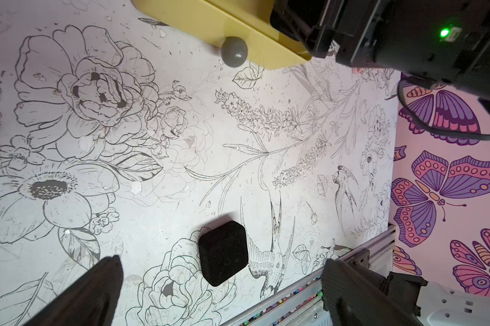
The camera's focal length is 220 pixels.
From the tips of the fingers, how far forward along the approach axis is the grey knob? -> About 17.0 centimetres
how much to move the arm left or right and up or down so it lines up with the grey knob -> Right 1.1 centimetres, up 7.2 centimetres
